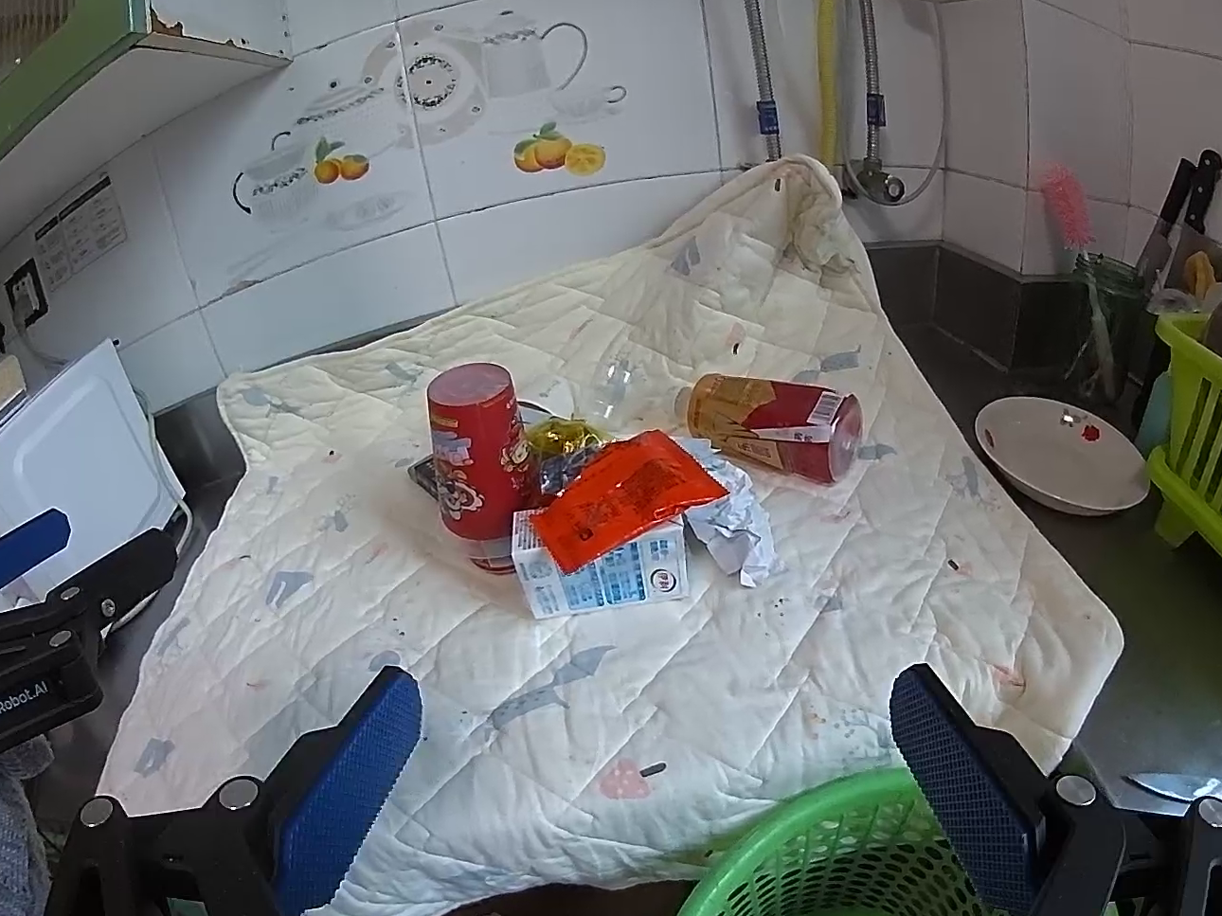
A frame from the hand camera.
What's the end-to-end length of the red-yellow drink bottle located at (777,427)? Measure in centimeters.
15.9
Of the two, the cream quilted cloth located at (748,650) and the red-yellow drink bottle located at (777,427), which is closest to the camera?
cream quilted cloth
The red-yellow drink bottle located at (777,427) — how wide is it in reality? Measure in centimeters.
7.5
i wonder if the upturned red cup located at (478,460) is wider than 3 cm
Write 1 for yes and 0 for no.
1
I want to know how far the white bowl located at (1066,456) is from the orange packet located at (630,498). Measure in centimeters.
43.0
